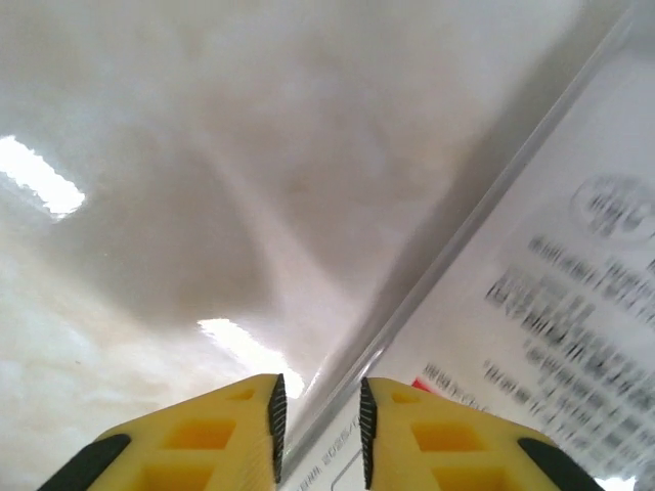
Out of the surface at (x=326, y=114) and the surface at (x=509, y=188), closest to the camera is the surface at (x=326, y=114).
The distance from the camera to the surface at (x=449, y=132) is 101 mm.
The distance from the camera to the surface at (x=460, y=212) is 112 mm.
